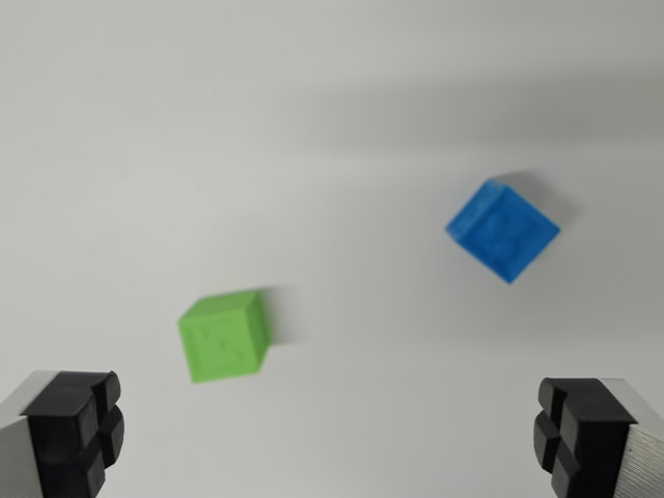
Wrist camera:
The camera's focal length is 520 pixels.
Query: Would a 5 centimetres slot accommodate the green cube at (x=224, y=332) widthwise? Return a boolean.
Result: false
Query: gripper aperture needed for the blue cube at (x=499, y=227)? Spell it out.
Result: seven centimetres
Query: How far does the blue cube at (x=499, y=227) lie from the point of view of this shot? Spell it out.
Result: thirty-nine centimetres
Query: From where this photo was taken, how far away is the green cube at (x=224, y=332)? Spell it out.
Result: forty-one centimetres
Query: Find the real distance, not the image one, between the blue cube at (x=499, y=227) and the green cube at (x=224, y=332). Spell it out.
Result: twenty-three centimetres
